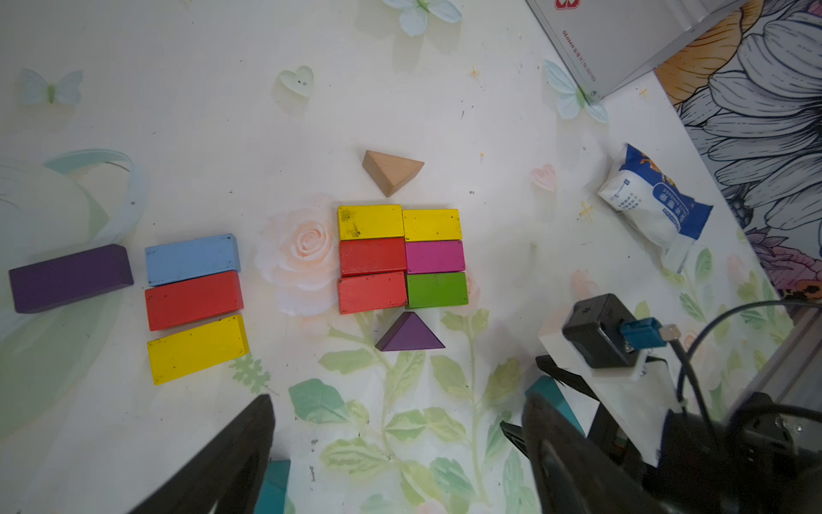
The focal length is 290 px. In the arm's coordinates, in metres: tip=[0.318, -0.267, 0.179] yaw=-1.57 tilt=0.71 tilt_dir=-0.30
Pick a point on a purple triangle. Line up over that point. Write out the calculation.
Purple triangle: at (410, 333)
Going straight down, the gripper lands at: (355, 348)
Error right in the picture ≈ 0.044 m
Error up in the picture ≈ 0.014 m
Picture right, in the arm's axes = (cos(yaw), sin(yaw)) = (cos(-1.57), sin(-1.57)) = (0.001, -1.000)
Picture up, in the arm's axes = (-sin(yaw), cos(yaw)) = (1.000, 0.001)
Move = error right * picture right + error up * picture up = 0.044 * (0.001, -1.000) + 0.014 * (1.000, 0.001) = (0.014, -0.044) m
Goal = tip + move = (0.318, -0.267) + (0.014, -0.044) = (0.332, -0.311) m
Length of the move = sqrt(0.014^2 + (-0.044)^2) = 0.046 m
Lined up before the move (within 0.02 m)? 0.046 >= 0.02, so no
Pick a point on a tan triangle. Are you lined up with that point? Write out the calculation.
Tan triangle: at (391, 171)
Going straight down, the gripper lands at: (355, 348)
Error right in the picture ≈ 0.028 m
Error up in the picture ≈ 0.152 m
Picture right, in the arm's axes = (cos(yaw), sin(yaw)) = (cos(-1.57), sin(-1.57)) = (0.001, -1.000)
Picture up, in the arm's axes = (-sin(yaw), cos(yaw)) = (1.000, 0.001)
Move = error right * picture right + error up * picture up = 0.028 * (0.001, -1.000) + 0.152 * (1.000, 0.001) = (0.152, -0.028) m
Goal = tip + move = (0.318, -0.267) + (0.152, -0.028) = (0.470, -0.295) m
Length of the move = sqrt(0.152^2 + (-0.028)^2) = 0.155 m
Lined up (within 0.02 m)? 0.155 >= 0.02, so no
